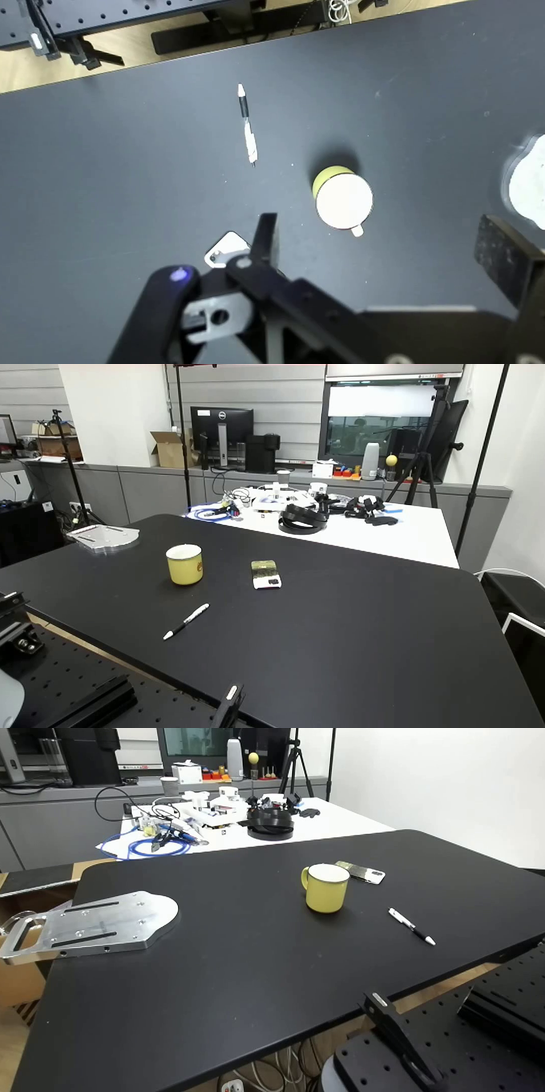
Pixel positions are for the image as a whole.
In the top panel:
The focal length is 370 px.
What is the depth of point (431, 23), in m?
0.625
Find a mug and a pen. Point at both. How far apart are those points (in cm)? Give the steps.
Mug: pixel (343, 200), depth ≈ 59.1 cm
Pen: pixel (247, 127), depth ≈ 63.0 cm
Offset across the image ≈ 20.3 cm
Depth offset = 63.0 − 59.1 = 3.9 cm
Total distance = √(offset across the image² + depth offset²) = √(20.3² + 3.9²) = 20.7 cm
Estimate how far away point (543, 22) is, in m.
0.647
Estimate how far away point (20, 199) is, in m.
0.617
